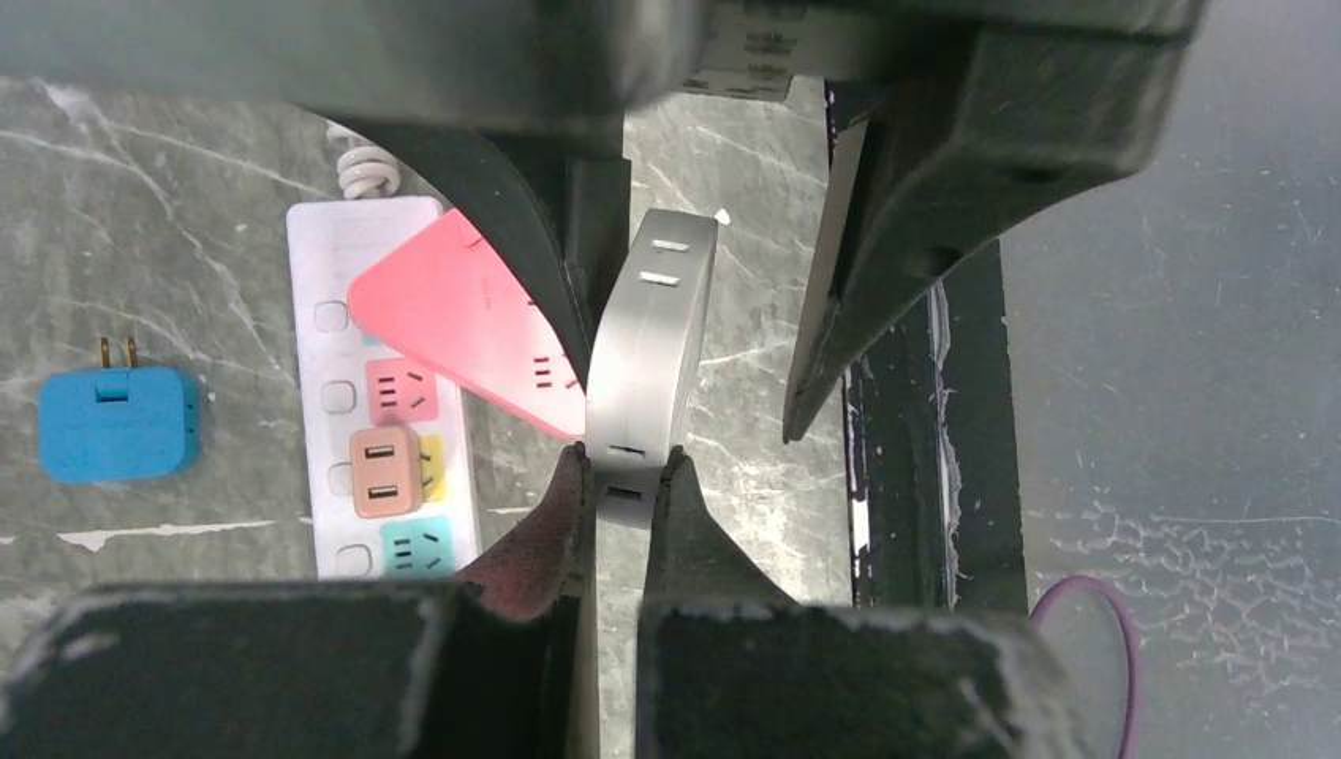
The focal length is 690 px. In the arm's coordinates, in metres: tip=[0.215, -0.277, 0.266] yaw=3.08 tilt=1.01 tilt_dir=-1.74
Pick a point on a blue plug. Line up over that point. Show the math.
Blue plug: at (119, 411)
Spot straight below the gripper: (586, 461)
Gap right in the image ~ -0.237 m
Gap up in the image ~ 0.022 m
Image right, in the arm's axes = (cos(yaw), sin(yaw)) = (cos(3.08), sin(3.08)) = (-0.998, 0.062)
Image up, in the arm's axes = (-sin(yaw), cos(yaw)) = (-0.062, -0.998)
Move = gap right * image right + gap up * image up = -0.237 * (-0.998, 0.062) + 0.022 * (-0.062, -0.998) = (0.235, -0.037) m
Goal = tip + move = (0.215, -0.277) + (0.235, -0.037) = (0.450, -0.314) m
Distance to move = sqrt(0.235**2 + (-0.037)**2) = 0.238 m
Already lined up (within 0.02 m)? 0.238 >= 0.02, so no
